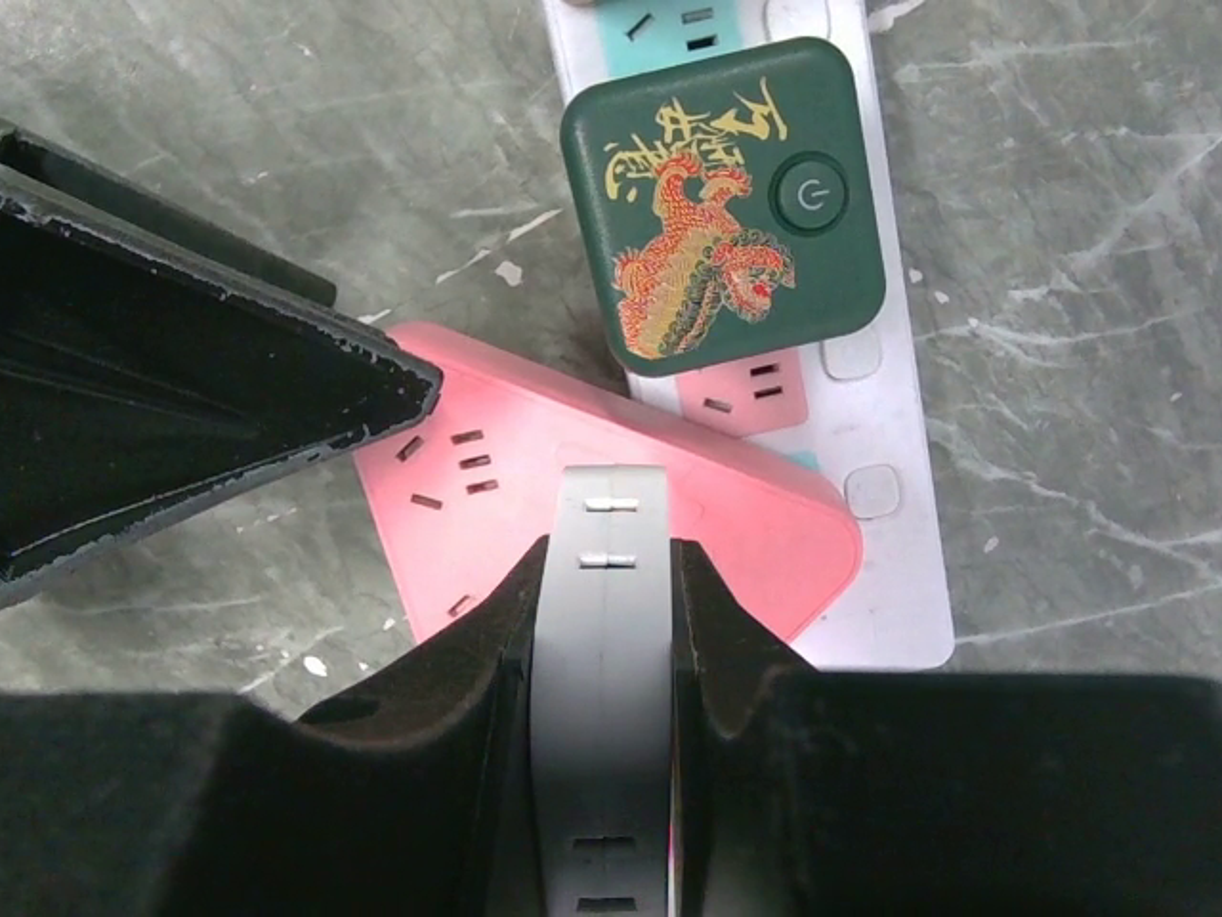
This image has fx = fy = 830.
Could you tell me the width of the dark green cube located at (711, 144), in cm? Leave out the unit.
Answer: 5.4
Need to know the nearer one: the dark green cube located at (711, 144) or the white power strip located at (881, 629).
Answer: dark green cube
